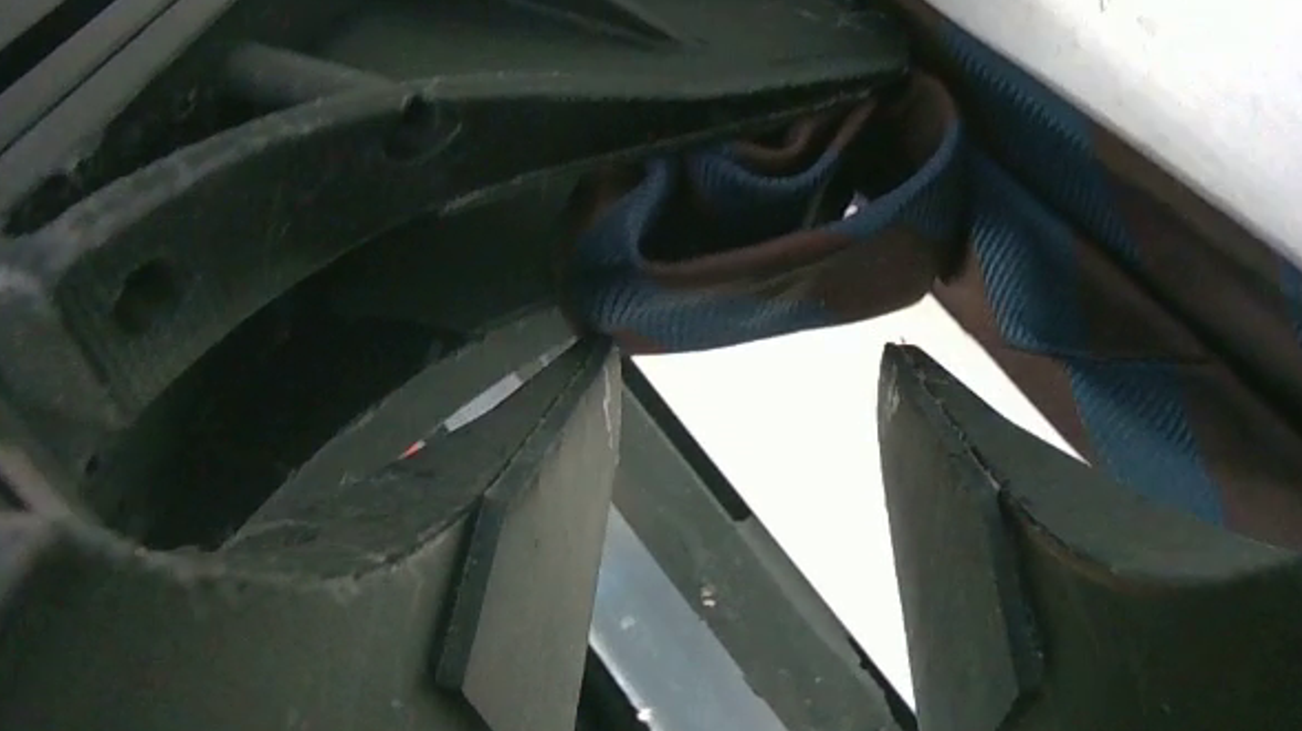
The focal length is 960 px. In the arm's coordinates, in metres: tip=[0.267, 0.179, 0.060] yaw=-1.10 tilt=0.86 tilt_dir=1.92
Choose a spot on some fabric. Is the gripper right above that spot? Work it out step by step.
Fabric: at (1223, 389)
Going straight down, the gripper lands at: (957, 219)
Gap right in the image ≈ 0.054 m
Gap up in the image ≈ 0.006 m (measured in the arm's xy plane; from this camera angle, the point appears below the landing spot)
Image right, in the arm's axes = (cos(yaw), sin(yaw)) = (cos(-1.10), sin(-1.10)) = (0.454, -0.891)
Image up, in the arm's axes = (-sin(yaw), cos(yaw)) = (0.891, 0.454)
Move = gap right · image right + gap up · image up = 0.054 · (0.454, -0.891) + 0.006 · (0.891, 0.454) = (0.030, -0.045) m
Goal = tip + move = (0.267, 0.179) + (0.030, -0.045) = (0.297, 0.134) m
Length of the move = √(0.030² + (-0.045)²) = 0.054 m
Lined up (within 0.02 m)? 0.054 ≥ 0.02, so no
